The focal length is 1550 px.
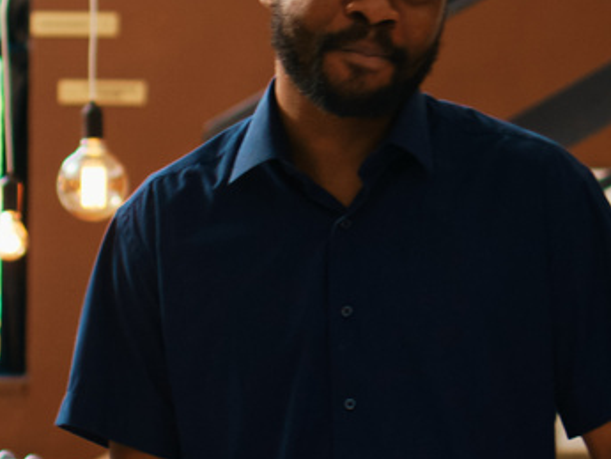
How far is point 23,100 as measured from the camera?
18.0 feet

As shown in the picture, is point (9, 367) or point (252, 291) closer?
point (252, 291)

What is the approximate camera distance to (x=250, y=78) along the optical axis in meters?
5.51

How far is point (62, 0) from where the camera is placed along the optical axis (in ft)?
18.0

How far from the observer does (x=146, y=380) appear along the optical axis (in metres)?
1.61

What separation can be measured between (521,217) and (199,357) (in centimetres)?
35

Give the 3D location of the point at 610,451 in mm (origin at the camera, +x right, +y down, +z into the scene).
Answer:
(298, 219, 1560)

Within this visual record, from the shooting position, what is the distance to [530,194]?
158 cm

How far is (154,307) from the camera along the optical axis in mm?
1629

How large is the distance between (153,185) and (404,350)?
346 millimetres

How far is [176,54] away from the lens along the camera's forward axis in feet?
17.9

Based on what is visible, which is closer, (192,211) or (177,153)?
(192,211)

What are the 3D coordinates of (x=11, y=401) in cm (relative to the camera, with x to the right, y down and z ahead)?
(-104, 61, 542)

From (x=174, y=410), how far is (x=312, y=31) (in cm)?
42

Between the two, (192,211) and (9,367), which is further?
(9,367)

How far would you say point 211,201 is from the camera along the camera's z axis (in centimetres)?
163

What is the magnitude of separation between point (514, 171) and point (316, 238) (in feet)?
0.69

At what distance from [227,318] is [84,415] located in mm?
191

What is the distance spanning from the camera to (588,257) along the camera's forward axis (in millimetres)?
1577

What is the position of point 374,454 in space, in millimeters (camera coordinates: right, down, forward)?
(66, 218, 1510)

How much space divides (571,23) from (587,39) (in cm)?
8
